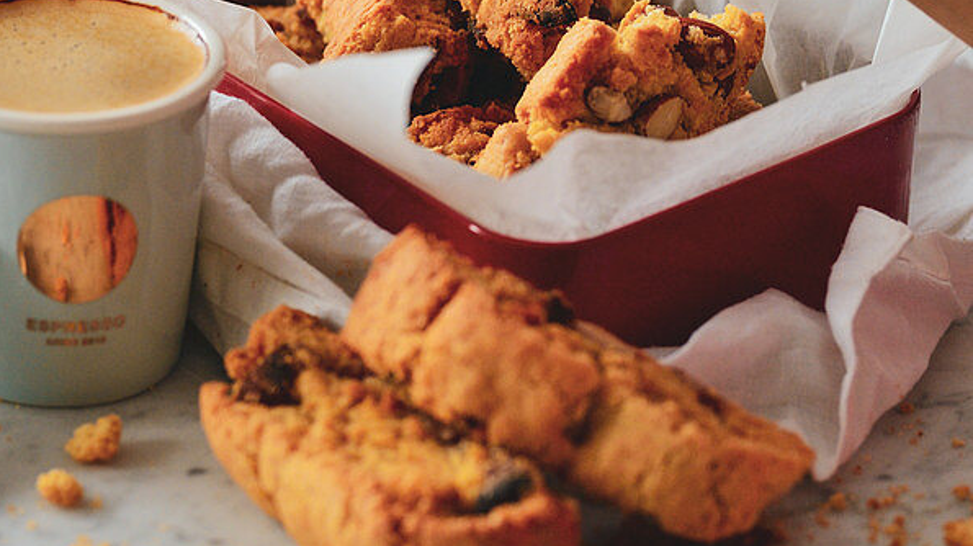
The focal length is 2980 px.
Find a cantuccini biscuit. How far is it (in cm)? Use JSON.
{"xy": [566, 394], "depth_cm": 55.2}
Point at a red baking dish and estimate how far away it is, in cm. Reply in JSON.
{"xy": [668, 241], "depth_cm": 61.4}
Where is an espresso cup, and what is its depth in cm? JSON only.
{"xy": [64, 185], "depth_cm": 59.9}
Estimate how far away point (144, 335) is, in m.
0.620
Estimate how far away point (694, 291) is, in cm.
62.5
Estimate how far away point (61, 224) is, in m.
0.603
